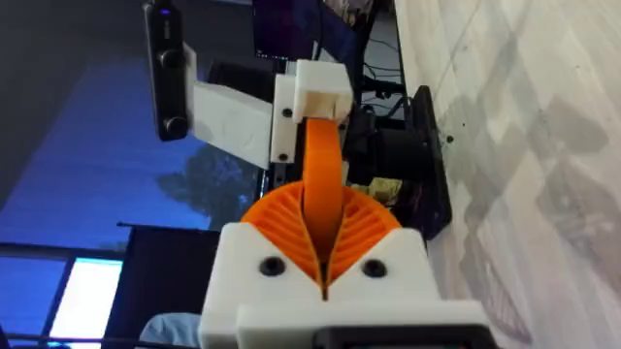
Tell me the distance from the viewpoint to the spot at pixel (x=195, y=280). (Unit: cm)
Roughly 183.2 cm.

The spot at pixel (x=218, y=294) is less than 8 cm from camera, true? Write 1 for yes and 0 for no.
0

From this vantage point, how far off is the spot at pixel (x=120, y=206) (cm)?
About 230.7 cm.

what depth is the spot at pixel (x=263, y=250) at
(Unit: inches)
The camera is 5.7 in from the spot at pixel (x=263, y=250).

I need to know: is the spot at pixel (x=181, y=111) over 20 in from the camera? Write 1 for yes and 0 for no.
0

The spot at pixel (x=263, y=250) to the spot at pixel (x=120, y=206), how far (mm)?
approx 2500 mm

